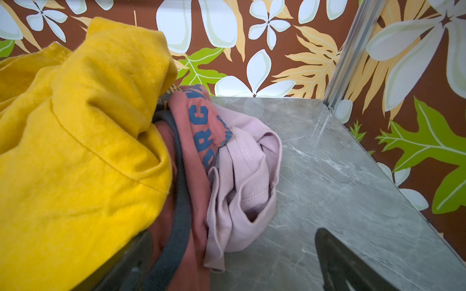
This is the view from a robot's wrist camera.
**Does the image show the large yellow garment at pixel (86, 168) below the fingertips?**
No.

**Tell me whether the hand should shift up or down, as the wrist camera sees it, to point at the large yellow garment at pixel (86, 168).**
Up.

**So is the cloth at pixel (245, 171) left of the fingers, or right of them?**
Right.

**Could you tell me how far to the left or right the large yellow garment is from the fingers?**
6.9 cm left.

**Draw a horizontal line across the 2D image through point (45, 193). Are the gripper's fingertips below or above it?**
Below.

